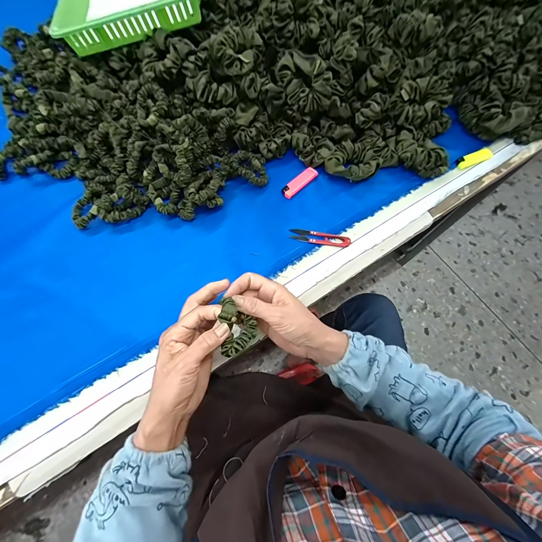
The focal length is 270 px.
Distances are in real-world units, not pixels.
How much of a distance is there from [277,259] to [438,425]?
0.29 metres

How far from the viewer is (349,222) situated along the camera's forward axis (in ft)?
1.55

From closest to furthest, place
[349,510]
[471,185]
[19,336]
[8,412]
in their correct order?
[349,510], [8,412], [19,336], [471,185]

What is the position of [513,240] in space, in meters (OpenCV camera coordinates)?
(1.379, -0.172, 1.525)

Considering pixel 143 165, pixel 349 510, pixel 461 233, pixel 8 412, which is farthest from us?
pixel 461 233

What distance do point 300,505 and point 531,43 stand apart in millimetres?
938

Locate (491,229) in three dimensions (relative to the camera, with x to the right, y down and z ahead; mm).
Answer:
(1260, -237, 1534)

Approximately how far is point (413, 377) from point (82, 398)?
40.7cm

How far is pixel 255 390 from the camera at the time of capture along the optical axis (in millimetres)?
579

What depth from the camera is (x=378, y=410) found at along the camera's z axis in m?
0.33

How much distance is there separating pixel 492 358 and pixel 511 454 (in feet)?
4.20

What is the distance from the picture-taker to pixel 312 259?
43.7cm

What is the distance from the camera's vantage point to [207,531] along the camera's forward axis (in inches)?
8.95

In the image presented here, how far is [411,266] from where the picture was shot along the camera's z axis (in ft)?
4.46

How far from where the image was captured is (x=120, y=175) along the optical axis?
1.481 feet

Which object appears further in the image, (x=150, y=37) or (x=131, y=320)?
(x=150, y=37)

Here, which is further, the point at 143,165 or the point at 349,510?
the point at 143,165

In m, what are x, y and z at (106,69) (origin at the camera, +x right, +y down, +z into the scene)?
(-0.317, -0.390, 0.519)

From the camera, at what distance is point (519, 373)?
1.20 meters

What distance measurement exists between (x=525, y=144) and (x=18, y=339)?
3.290 feet

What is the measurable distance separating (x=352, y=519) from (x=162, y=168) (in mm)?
490

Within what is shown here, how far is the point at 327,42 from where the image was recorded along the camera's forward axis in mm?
521

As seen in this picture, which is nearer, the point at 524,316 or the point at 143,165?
the point at 143,165
